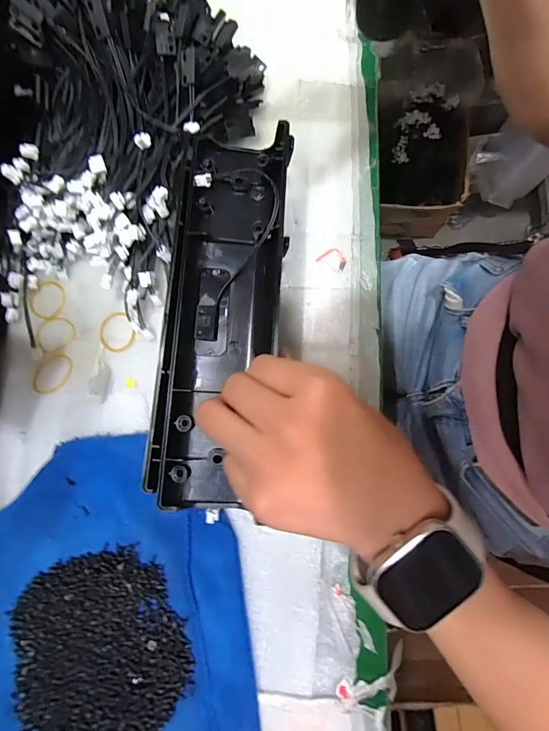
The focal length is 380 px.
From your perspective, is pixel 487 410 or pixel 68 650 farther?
pixel 487 410

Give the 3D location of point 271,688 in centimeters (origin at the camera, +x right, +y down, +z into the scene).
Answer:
(-0.1, 20.6, 26.9)

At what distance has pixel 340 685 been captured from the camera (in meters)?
0.27

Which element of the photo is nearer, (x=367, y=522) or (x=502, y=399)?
(x=367, y=522)

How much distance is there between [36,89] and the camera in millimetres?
268

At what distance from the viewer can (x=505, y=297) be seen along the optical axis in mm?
371

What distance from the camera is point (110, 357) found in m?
0.30

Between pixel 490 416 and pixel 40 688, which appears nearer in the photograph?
pixel 40 688

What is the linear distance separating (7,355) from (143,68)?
243 mm

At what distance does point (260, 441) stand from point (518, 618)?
0.17 metres

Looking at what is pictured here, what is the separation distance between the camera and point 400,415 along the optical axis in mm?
503

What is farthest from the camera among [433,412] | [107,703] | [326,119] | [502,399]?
[433,412]

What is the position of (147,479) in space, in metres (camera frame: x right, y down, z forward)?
(-0.079, 0.070, 0.250)

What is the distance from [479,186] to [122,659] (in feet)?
3.88

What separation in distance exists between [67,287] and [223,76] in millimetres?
205

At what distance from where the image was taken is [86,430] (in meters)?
0.29

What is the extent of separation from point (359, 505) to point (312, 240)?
196mm

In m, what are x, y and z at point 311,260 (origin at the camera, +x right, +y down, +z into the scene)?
(0.029, -0.082, 0.287)

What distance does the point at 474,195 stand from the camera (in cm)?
100.4

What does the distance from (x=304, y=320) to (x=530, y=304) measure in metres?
0.16

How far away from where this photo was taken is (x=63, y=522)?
0.932 ft

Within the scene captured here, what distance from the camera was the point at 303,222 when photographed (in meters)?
0.29

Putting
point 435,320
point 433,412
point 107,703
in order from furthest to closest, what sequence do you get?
point 435,320 > point 433,412 > point 107,703
